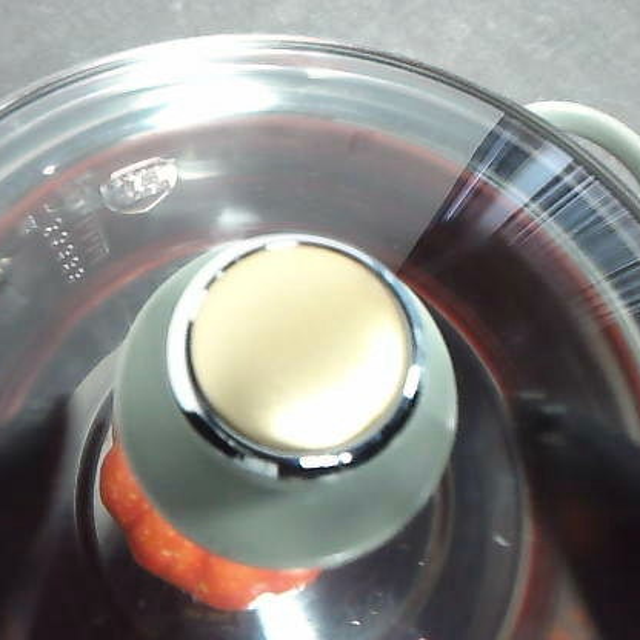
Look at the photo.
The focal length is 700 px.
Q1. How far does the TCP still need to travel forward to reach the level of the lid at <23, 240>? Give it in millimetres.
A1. Along the tool axis, the lid at <23, 240> sits beyond the tool tip by 77 millimeters.

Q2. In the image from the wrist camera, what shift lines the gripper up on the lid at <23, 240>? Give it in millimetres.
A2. Lining up the fingers on the lid at <23, 240> means moving them 78 millimeters left and 9 millimeters up.

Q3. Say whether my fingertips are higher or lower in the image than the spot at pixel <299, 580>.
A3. The fingertips are higher in the image.

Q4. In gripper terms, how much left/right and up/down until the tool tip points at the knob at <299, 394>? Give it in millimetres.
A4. For the TCP to aim directly at the knob at <299, 394>, the required in-plane correction is 1 millimeter right and 9 millimeters up.

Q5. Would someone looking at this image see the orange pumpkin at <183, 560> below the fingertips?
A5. Yes.

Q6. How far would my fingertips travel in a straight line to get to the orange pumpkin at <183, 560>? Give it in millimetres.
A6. The orange pumpkin at <183, 560> sits 77 millimeters from the gripper's fingertips.

